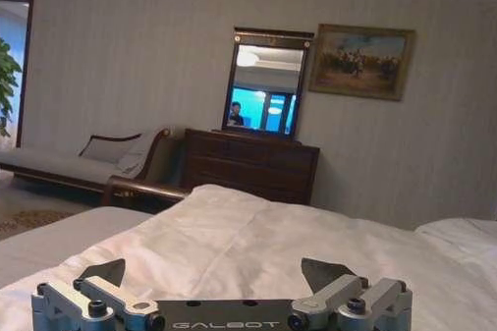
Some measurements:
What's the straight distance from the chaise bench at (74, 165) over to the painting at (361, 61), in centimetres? 268.2 centimetres
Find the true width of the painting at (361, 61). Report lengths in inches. 30.9 inches
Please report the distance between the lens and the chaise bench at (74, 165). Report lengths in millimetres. 3459 millimetres
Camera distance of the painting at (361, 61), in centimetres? 334.0 centimetres
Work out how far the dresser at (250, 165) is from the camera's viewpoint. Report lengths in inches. 126.4 inches
